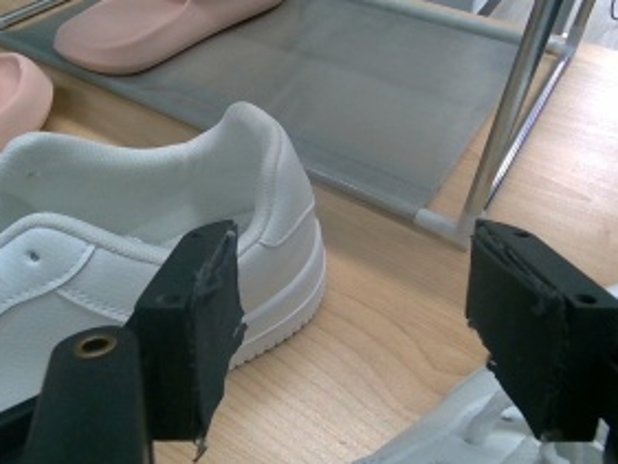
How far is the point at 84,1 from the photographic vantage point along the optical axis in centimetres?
49.8

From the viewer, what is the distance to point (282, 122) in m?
0.356

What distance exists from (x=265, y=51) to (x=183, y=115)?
0.365 ft

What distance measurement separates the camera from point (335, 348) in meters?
0.237

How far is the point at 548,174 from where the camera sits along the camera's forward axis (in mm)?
318

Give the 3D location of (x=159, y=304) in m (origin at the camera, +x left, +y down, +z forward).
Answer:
(0.022, 0.011, 0.072)

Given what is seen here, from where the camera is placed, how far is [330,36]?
0.437 meters

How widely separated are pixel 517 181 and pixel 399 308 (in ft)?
0.436

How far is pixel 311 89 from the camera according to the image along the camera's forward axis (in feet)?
1.254

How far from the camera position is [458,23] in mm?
445

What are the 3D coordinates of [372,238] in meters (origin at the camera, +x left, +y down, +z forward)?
(-0.038, 0.004, 0.283)

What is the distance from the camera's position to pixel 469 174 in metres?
0.315

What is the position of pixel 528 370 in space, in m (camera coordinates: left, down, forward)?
(-0.037, 0.023, 0.079)

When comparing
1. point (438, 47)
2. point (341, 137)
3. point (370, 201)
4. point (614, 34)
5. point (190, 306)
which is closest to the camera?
point (190, 306)

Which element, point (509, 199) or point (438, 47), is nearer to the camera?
point (509, 199)

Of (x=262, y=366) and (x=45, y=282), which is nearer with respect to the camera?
(x=45, y=282)

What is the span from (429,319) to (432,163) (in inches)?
4.76

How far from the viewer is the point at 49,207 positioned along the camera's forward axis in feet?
0.660

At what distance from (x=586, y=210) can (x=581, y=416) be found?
10.31 inches

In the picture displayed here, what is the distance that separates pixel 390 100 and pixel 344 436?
0.256 metres

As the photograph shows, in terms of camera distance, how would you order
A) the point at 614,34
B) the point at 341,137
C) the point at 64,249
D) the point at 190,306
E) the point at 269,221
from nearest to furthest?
the point at 190,306 → the point at 64,249 → the point at 269,221 → the point at 341,137 → the point at 614,34

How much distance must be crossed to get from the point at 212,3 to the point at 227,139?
0.886 ft

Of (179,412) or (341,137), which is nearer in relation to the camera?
(179,412)
